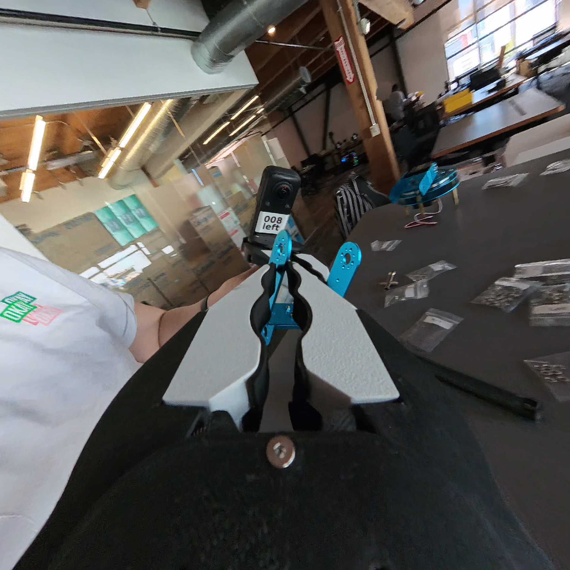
Question: How far is the spot at pixel (27, 155) from me, looking through this camera? I need it in meters. Round it.
Answer: Roughly 3.2m.

Question: Looking at this photo, what's the depth of the spot at pixel (22, 180)? I need it in meters. Round it.
Answer: Roughly 3.2m.

Question: Seen from the camera, which is farther off, the spot at pixel (424, 389) or the spot at pixel (239, 67)?
Answer: The spot at pixel (239, 67).

